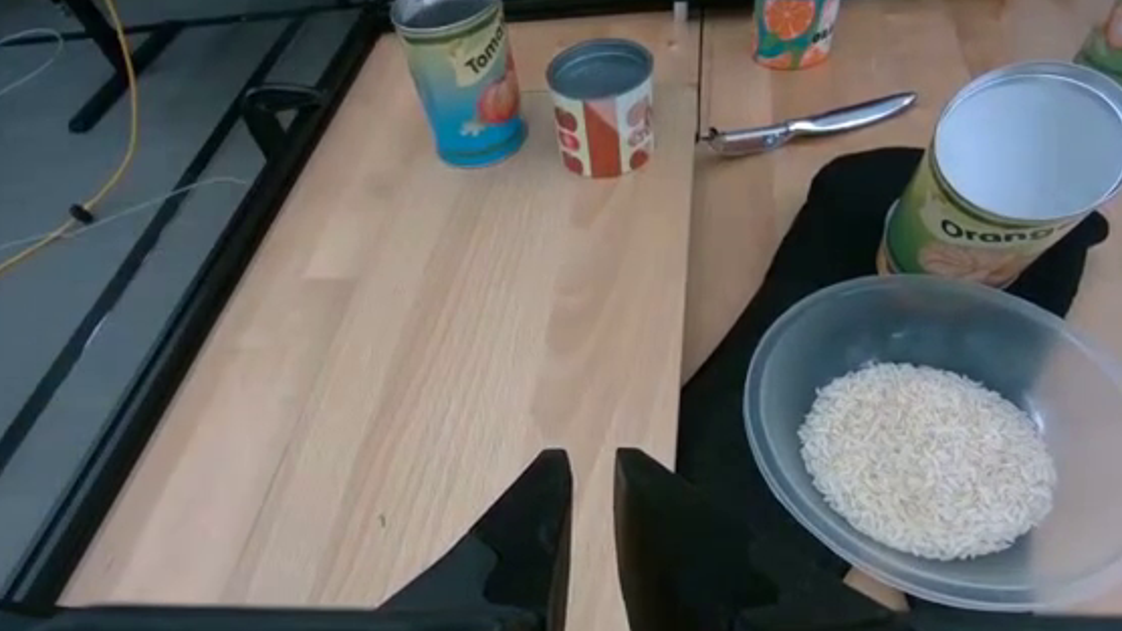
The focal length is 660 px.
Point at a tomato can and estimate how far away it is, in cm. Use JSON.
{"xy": [446, 21], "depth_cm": 40.4}
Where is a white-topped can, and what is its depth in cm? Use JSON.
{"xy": [1034, 152], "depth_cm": 25.2}
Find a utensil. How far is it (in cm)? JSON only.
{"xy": [743, 142], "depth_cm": 46.7}
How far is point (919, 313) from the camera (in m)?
0.319
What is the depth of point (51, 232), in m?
2.224
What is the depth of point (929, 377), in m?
0.320
